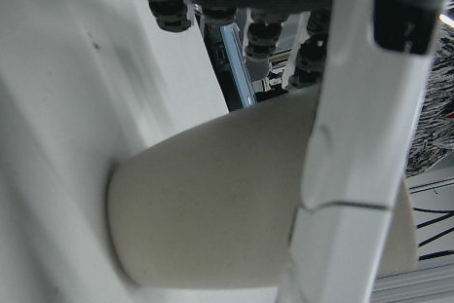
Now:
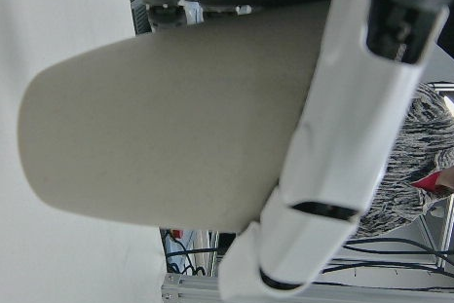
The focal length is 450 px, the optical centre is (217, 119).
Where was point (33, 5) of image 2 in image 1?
[188, 127]
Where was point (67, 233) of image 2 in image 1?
out of view
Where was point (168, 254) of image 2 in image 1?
hidden
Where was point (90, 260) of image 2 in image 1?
out of view
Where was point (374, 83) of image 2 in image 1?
moved
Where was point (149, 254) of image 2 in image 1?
hidden
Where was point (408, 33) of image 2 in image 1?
on the gripper
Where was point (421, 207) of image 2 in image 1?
out of view
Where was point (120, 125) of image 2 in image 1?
out of view
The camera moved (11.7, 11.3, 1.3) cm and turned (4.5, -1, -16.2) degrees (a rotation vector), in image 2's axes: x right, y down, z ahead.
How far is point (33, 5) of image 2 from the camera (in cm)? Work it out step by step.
Match in image 1: (188, 127)
Lens distortion: small
With the camera's turn undone = (188, 127) rotated by (-4.5, 1, 16.2) degrees = (190, 155)
Parallax in x = 190 - 33 = 157 px
Pixels from centre = 190 - 217 = -27 px
Depth = (focal length * move right - pixels from centre * move ahead) / parallax = (450 * 11.7 - (-27) * 1.3) / 157 = (5265 - (-35.1)) / 157 = 5300.1 / 157 = 33.8 cm
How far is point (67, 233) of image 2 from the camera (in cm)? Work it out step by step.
Match in image 1: out of view, so can't triangulate
Depth by eye ≈ 39.4 cm
